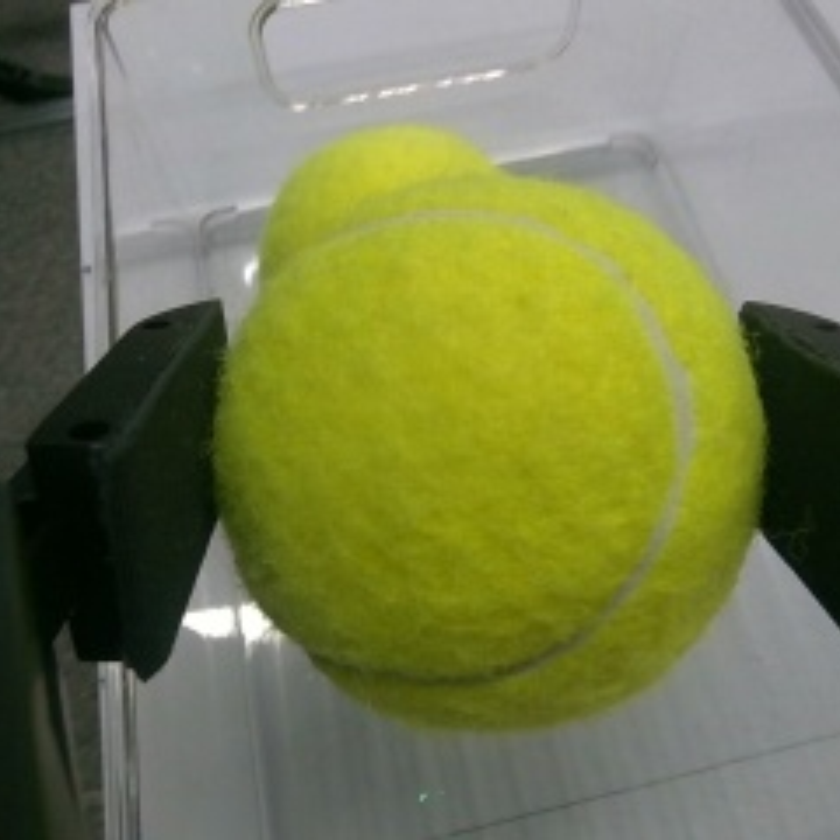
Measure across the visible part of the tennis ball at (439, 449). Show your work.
Physical size ≈ 6.6 cm
Edges: (218, 449), (761, 449)
Size in pixels = 761 - 218 = 543 px
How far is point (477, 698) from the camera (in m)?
0.09
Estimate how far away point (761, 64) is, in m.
0.27
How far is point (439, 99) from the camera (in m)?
0.26
